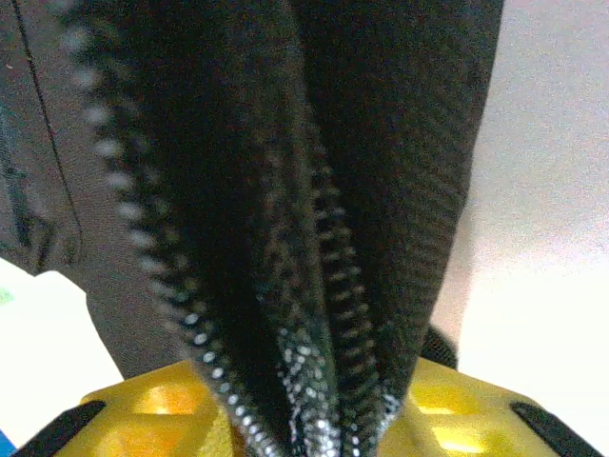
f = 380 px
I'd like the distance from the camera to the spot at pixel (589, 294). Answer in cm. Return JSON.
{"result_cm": 9.2}
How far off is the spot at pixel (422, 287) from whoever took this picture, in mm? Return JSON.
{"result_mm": 73}
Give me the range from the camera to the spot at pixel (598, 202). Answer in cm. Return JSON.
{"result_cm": 8.1}
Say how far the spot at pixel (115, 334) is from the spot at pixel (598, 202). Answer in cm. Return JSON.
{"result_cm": 25.4}
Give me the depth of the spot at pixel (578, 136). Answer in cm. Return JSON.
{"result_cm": 7.7}
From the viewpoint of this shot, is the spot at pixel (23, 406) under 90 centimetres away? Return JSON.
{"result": true}
